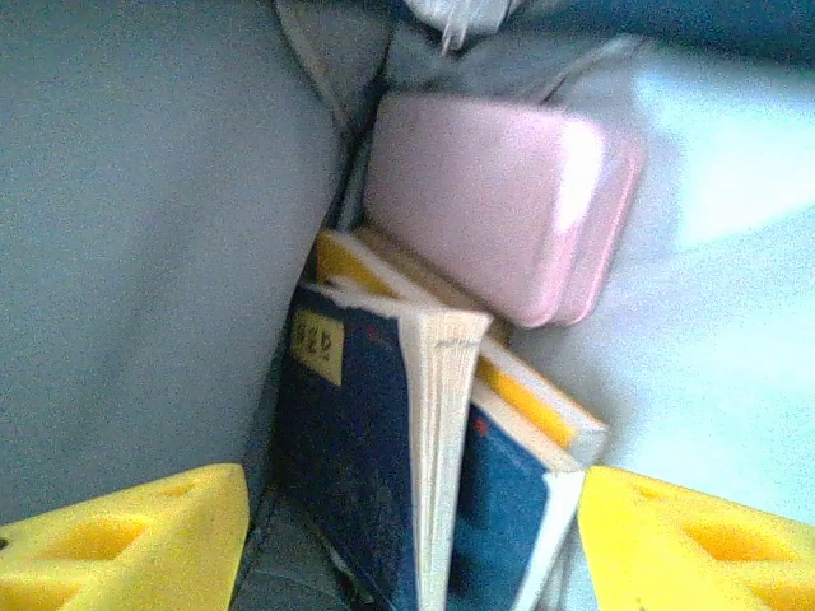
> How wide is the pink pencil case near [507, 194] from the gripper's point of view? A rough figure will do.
8 centimeters
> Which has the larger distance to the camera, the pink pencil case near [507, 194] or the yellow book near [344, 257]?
The yellow book
